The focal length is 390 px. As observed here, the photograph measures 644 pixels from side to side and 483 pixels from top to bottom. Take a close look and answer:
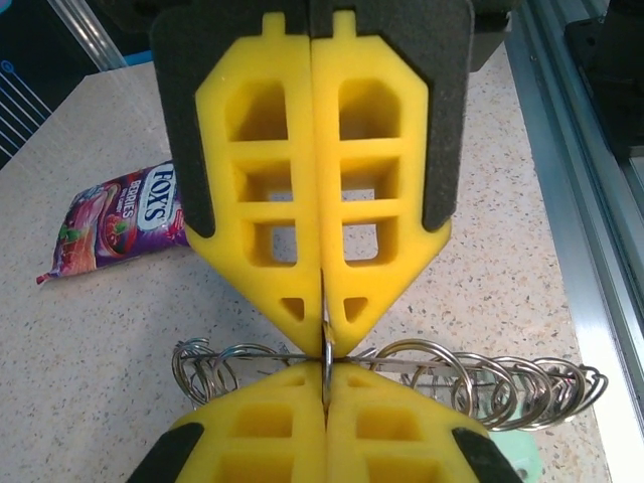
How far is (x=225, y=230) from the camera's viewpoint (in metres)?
0.075

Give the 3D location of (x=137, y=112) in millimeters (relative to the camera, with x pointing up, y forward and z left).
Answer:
(190, 574, 272)

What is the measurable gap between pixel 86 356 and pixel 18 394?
6.0 cm

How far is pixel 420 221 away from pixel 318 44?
0.118 ft

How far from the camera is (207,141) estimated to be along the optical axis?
70 millimetres

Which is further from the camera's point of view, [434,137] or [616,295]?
[616,295]

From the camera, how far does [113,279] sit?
36.8cm

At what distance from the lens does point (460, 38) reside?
0.209 ft

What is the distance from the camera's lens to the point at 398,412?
0.231 ft

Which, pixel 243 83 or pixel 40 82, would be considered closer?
pixel 243 83

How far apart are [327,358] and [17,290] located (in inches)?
17.56

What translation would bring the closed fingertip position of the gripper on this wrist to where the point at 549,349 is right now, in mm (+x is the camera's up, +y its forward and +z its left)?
(-29, 134, -132)

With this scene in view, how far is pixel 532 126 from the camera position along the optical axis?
346mm

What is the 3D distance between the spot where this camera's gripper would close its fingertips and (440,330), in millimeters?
178

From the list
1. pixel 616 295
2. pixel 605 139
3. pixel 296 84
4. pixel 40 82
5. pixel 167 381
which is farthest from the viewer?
pixel 40 82

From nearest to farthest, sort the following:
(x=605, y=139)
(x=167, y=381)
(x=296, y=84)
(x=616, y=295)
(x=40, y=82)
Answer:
(x=296, y=84) < (x=616, y=295) < (x=167, y=381) < (x=605, y=139) < (x=40, y=82)

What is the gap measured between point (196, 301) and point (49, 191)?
0.325 metres

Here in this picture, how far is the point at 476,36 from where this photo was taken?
99mm

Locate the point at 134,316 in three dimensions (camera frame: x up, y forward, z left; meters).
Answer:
(-0.064, 0.332, 0.160)

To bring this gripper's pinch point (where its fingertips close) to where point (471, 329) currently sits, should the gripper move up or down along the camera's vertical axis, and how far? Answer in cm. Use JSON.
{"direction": "down", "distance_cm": 2.2}

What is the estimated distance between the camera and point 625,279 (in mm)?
244

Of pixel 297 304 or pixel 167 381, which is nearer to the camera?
pixel 297 304

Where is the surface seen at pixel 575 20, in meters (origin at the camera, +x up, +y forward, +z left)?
(0.237, 0.417, -0.273)

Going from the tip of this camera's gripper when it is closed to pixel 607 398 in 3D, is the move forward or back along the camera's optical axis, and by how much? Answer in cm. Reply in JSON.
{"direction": "forward", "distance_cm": 11.3}

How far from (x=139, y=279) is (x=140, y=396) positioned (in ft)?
0.374

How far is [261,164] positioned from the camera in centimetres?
7.3

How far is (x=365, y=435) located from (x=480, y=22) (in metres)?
0.100
